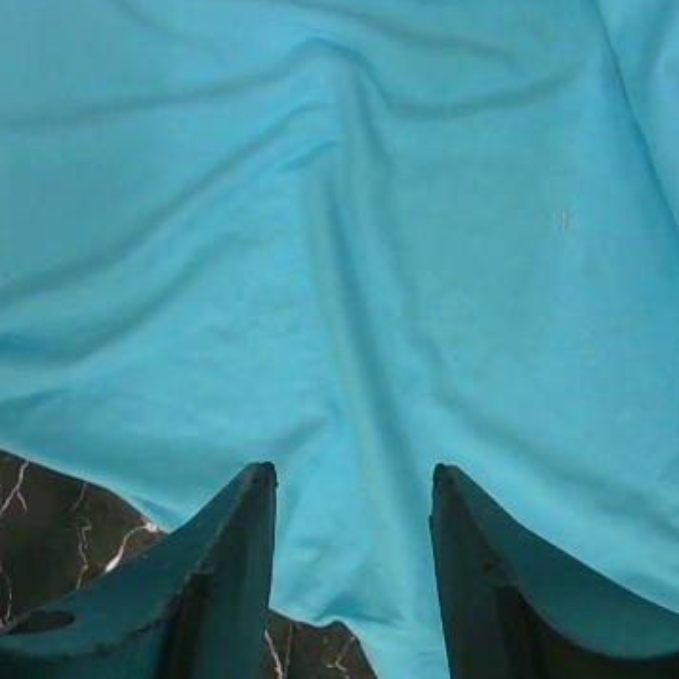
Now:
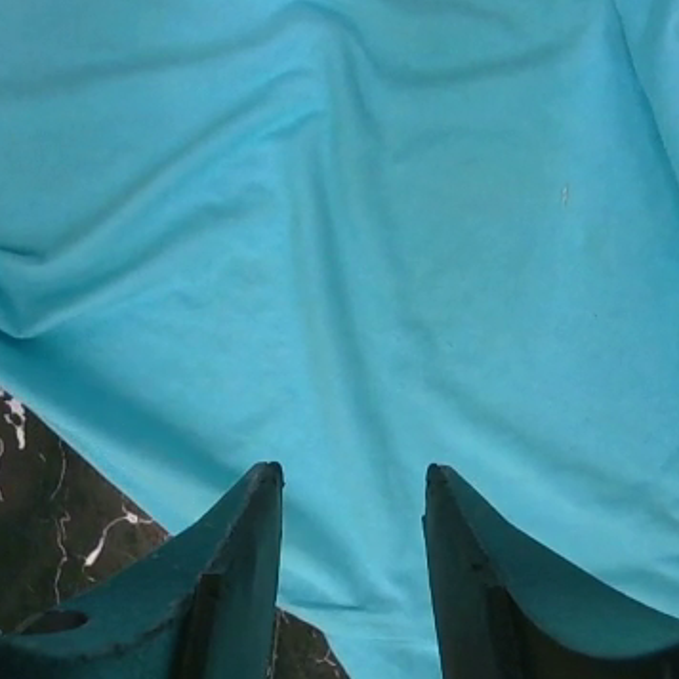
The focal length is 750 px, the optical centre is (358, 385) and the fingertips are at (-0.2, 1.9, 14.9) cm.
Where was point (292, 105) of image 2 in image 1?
[308, 137]
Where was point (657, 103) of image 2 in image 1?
[650, 134]
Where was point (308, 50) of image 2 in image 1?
[322, 85]
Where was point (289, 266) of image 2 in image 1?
[308, 288]
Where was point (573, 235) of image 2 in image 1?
[572, 257]
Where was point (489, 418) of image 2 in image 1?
[494, 430]
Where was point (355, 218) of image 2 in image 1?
[368, 242]
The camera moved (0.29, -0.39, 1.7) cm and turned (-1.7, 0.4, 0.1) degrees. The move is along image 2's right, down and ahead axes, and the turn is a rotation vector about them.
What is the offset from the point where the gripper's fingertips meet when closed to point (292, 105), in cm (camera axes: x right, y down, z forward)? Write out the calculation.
Same point in image 1: (308, 137)
Lens distortion: small
Corrected for the turn = (308, 137) rotated by (1.7, -0.4, -0.1) degrees = (302, 112)
Shift in x = 302 - 292 = 10 px
Pixels from centre = 302 - 358 = -56 px
Depth = (focal length × move right - pixels from centre × move ahead) / shift = (750 × 0.29 - (-56) × 1.7) / 10 = (217.5 - (-95.2)) / 10 = 312.7 / 10 = 31.3 cm
Right of the camera = (x - centre x) × depth / focal length = (292 - 358) × 31.3 / 750 = -2.8 cm
Down from the camera = (y - centre y) × depth / focal length = (105 - 385) × 31.3 / 750 = -11.7 cm
From the fingertips = (right, down, depth) - fingertips = (-2.8, -11.7, 31.3) - (-0.2, 1.9, 14.9) = (-2.6, -13.6, 16.4) cm
If I closed now, would that point be between the fingertips? no
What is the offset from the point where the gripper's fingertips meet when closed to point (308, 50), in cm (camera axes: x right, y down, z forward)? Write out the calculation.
Same point in image 1: (322, 85)
Lens distortion: small
Corrected for the turn = (322, 85) rotated by (1.7, -0.4, -0.1) degrees = (316, 59)
Shift in y = 59 - 50 = 9 px, too small to triangulate
Depth by eye ≈ 30.5 cm
Right of the camera = (x - centre x) × depth / focal length = (308 - 358) × 30.5 / 750 = -2.0 cm
Down from the camera = (y - centre y) × depth / focal length = (50 - 385) × 30.5 / 750 = -13.6 cm
From the fingertips = (right, down, depth) - fingertips = (-2.0, -13.6, 30.5) - (-0.2, 1.9, 14.9) = (-1.8, -15.5, 15.6) cm
If I closed now, would that point be between the fingertips? no
